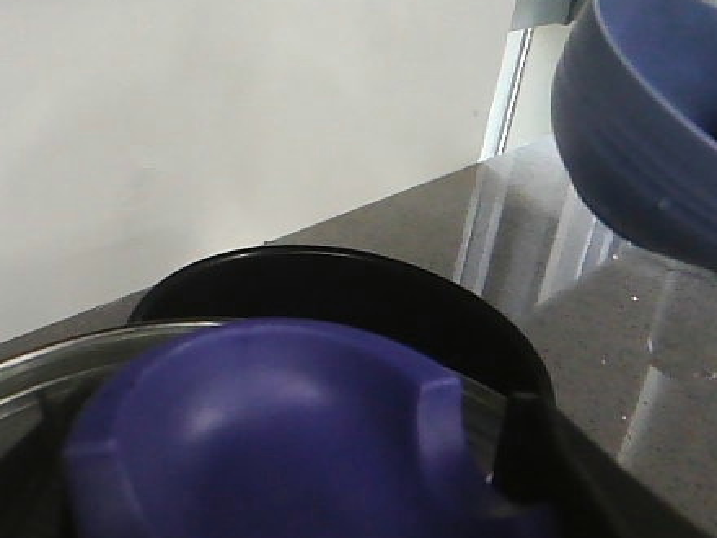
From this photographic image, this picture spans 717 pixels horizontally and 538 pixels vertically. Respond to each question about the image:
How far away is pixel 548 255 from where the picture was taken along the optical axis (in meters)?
0.742

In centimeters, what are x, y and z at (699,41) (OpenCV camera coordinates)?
(16.4, -11.0, 39.5)

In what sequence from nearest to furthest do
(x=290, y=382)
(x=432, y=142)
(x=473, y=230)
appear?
1. (x=290, y=382)
2. (x=473, y=230)
3. (x=432, y=142)

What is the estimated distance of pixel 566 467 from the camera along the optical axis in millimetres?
95

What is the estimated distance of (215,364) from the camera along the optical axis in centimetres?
10.6

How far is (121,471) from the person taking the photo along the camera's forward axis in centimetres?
8.9

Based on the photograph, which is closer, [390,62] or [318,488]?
[318,488]

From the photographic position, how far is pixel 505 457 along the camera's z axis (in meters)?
0.113

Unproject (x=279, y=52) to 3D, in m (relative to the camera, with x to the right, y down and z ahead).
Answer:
(-0.059, -0.161, 0.589)

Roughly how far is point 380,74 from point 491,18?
0.176 meters

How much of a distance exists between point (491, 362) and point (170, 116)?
11.04 inches

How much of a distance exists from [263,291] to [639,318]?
1.234 ft

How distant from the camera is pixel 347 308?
42.8cm

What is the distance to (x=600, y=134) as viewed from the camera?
0.320 m

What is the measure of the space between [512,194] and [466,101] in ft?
0.356

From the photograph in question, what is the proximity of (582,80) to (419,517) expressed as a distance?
267mm

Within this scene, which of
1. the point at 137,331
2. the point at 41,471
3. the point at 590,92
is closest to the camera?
the point at 41,471

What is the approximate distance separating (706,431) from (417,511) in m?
0.506

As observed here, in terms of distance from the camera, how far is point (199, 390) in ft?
0.341

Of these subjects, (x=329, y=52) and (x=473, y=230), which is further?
(x=473, y=230)

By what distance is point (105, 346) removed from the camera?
0.237 meters

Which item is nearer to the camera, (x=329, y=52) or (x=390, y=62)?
(x=329, y=52)

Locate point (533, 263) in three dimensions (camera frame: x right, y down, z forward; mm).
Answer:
(154, -6, 722)
